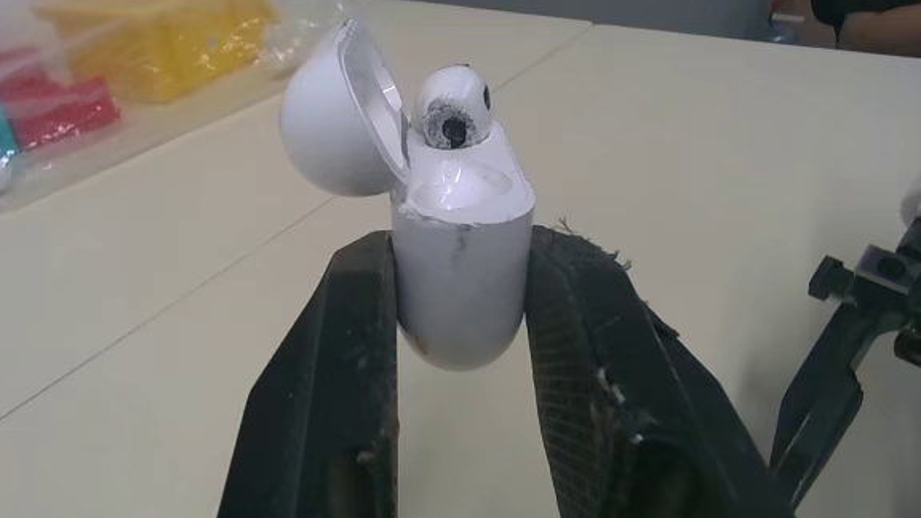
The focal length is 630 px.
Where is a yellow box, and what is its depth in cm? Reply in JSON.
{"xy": [159, 39], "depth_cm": 46.8}
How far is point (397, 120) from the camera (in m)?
0.087
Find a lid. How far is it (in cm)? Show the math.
Pixel: (342, 122)
Endpoints: (312, 56), (376, 194)
Size in the image = sqrt((376 - 312)^2 + (194 - 56)^2) = 152 px
Physical size ≈ 2.0 cm
Distance = focal length * physical size / size in the image = 630 * 2.0 / 152 = 8.3 cm
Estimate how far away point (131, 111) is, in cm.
47.7
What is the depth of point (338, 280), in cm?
7.7
